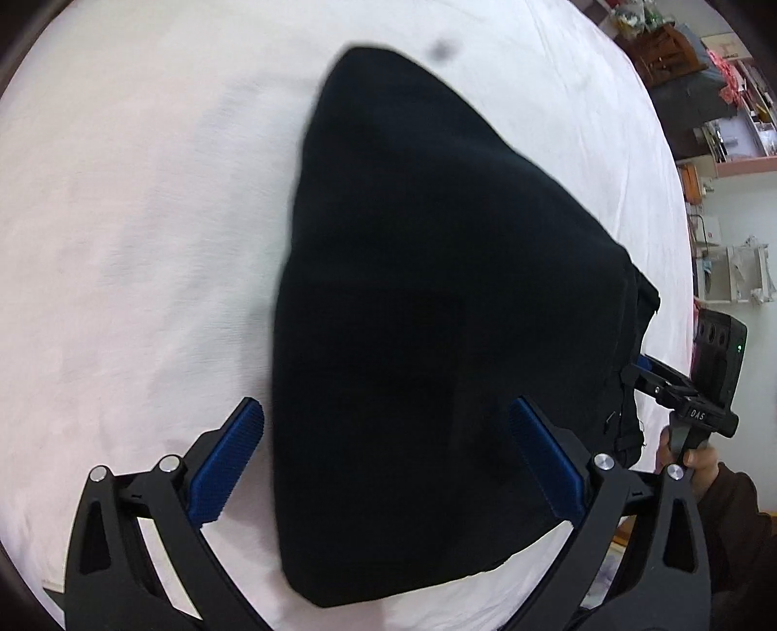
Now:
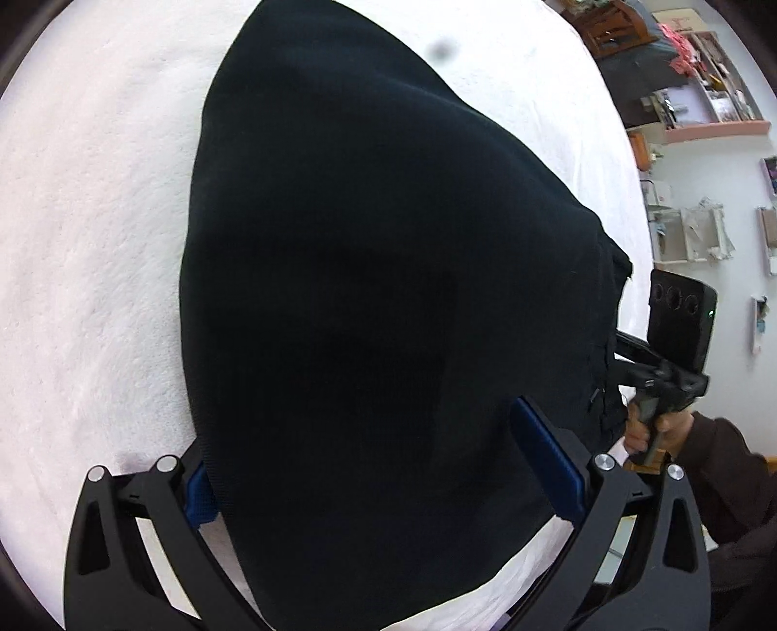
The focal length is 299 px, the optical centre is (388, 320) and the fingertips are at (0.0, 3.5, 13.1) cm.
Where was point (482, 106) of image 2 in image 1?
[531, 145]
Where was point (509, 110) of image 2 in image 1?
[558, 145]
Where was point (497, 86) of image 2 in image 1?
[548, 121]
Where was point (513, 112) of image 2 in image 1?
[562, 147]
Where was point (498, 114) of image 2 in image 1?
[546, 150]
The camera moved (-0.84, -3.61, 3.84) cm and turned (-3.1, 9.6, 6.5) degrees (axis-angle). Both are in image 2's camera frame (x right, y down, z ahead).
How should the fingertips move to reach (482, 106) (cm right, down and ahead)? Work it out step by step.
Match in image 1: (531, 145)
Lens distortion: too large to triangulate
Depth by eye: about 16.8 cm
Right of the camera: about 6.8 cm
Down from the camera: about -15.5 cm
From the fingertips = (right, down, depth) - fingertips = (6.8, -15.5, 16.8) - (0.0, 3.5, 13.1) = (6.8, -19.0, 3.7) cm
Between the fingers? no
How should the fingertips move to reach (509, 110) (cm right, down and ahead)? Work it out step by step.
Match in image 1: (558, 145)
Lens distortion: too large to triangulate
Depth by eye: about 19.1 cm
Right of the camera: about 10.2 cm
Down from the camera: about -17.7 cm
From the fingertips = (right, down, depth) - fingertips = (10.2, -17.7, 19.1) - (0.0, 3.5, 13.1) = (10.2, -21.2, 6.0) cm
Between the fingers? no
